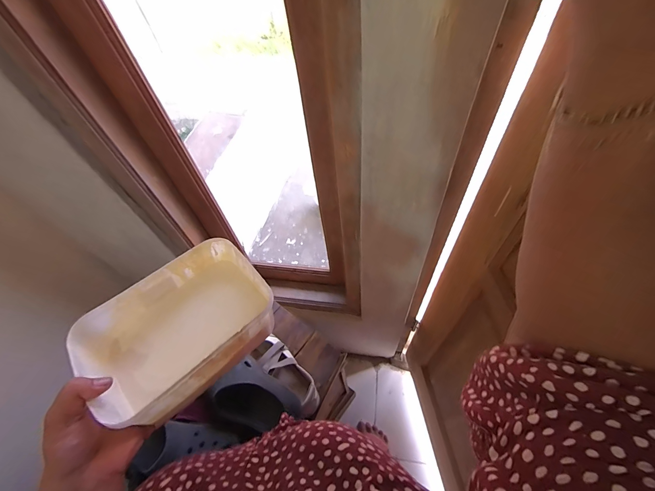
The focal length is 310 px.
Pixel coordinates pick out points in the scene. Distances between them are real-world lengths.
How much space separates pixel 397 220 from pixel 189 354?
379 millimetres

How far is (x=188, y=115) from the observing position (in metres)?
2.181

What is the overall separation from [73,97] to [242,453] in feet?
1.776

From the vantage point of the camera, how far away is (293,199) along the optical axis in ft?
5.542

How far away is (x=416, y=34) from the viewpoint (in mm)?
297

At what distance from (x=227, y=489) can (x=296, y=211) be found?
143.2 cm

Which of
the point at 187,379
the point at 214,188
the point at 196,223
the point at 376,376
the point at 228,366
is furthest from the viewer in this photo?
the point at 214,188

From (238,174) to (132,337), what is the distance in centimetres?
131.3

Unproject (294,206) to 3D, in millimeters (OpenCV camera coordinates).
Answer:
(-176, -209, 1662)

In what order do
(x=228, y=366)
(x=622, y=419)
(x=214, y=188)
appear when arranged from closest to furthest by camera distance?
(x=622, y=419)
(x=228, y=366)
(x=214, y=188)

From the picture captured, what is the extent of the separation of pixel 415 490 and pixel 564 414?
0.457 feet

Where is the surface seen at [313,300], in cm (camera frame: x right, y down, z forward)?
(-4.4, 16.7, 94.6)

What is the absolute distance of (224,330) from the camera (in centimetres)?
37.1

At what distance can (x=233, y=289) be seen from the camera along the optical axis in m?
0.396

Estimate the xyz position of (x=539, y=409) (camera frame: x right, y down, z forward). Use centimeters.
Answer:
(12.9, 10.0, 18.8)

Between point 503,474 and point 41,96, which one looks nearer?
point 503,474

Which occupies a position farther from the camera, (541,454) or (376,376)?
(376,376)

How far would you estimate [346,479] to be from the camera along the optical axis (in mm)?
256

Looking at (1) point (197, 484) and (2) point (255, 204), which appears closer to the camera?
(1) point (197, 484)

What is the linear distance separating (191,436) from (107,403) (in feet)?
0.964

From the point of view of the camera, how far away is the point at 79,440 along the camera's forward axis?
277 mm

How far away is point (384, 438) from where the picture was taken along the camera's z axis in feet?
3.585

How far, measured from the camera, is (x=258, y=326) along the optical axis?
35.9 cm
